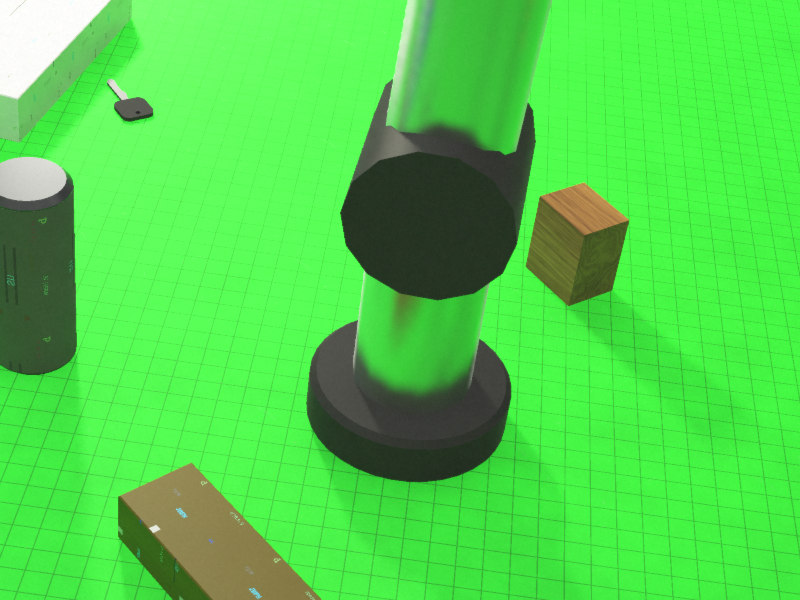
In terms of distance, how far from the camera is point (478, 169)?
2.727 feet

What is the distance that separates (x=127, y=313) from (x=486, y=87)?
34.8 centimetres

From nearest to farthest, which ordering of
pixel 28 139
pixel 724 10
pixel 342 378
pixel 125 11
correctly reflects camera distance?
pixel 342 378 < pixel 28 139 < pixel 125 11 < pixel 724 10

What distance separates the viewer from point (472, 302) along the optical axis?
0.922 meters

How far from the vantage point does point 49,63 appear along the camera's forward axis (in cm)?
121.7

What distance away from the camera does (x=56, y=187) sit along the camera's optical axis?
933 mm

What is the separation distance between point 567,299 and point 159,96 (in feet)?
1.248

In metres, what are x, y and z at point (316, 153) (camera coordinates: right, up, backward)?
(-0.064, 0.113, -1.232)

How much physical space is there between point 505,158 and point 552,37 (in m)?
0.586

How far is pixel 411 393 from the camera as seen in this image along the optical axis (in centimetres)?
95.2

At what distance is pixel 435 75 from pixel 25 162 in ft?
0.902

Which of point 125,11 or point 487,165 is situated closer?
point 487,165

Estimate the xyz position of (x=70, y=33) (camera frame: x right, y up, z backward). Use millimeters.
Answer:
(-258, 209, -1255)

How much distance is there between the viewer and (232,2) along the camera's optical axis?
1.403 metres

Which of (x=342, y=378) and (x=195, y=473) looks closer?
(x=195, y=473)

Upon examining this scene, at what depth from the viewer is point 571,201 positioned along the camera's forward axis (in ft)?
3.638

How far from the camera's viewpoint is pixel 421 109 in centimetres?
83.6

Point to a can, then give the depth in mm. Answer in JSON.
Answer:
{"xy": [36, 266], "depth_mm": 945}
